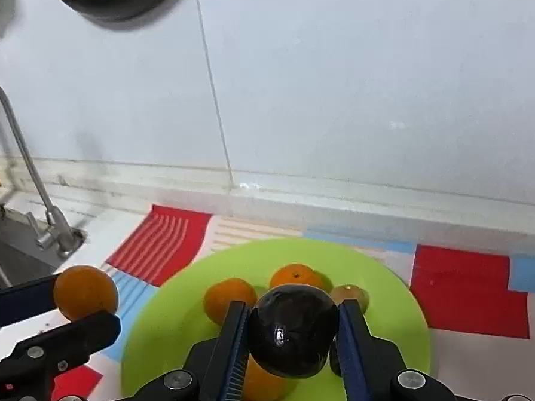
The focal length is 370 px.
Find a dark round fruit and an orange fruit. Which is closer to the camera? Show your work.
Dark round fruit: at (292, 324), depth ≈ 10.4 cm
Orange fruit: at (232, 290), depth ≈ 25.6 cm
Comparison: 10.4 < 25.6
Answer: dark round fruit
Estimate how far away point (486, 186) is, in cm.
27.1
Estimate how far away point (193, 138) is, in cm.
35.3
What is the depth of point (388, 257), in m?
0.300
